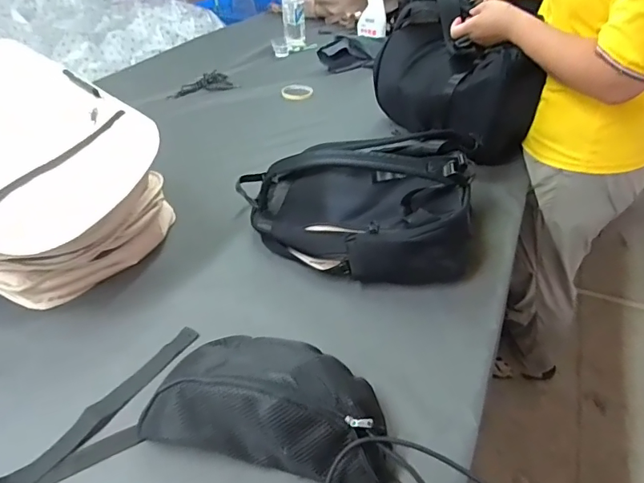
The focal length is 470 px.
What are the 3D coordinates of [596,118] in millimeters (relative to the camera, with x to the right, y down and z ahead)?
(539, -240, 904)

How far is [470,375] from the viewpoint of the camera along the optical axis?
1.946 feet

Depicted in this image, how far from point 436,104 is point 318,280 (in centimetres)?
53.3

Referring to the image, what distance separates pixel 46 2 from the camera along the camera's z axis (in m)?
2.203

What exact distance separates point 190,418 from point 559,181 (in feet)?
2.807

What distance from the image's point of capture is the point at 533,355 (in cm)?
139.0

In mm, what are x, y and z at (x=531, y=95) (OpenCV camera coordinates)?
(443, -308, 982)

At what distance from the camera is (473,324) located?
0.648 metres

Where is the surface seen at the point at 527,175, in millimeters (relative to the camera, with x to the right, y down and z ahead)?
(460, -147, 1037)

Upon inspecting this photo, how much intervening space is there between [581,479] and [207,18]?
2225mm

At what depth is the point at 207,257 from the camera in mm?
803

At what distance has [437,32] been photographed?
3.478 ft

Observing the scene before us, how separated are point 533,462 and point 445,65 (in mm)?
1065

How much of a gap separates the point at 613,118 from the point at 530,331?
67.3cm

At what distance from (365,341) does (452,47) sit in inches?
27.23

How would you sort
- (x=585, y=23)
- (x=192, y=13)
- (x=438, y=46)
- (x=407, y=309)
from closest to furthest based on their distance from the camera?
1. (x=407, y=309)
2. (x=585, y=23)
3. (x=438, y=46)
4. (x=192, y=13)

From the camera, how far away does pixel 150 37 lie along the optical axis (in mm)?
1846

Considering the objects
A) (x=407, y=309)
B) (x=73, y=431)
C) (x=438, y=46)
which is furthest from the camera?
(x=438, y=46)

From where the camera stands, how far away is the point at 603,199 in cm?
97.4

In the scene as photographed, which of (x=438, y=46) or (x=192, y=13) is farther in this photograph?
(x=192, y=13)

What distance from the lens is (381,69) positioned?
1.184 meters

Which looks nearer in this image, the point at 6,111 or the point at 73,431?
the point at 73,431

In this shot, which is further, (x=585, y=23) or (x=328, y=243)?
(x=585, y=23)
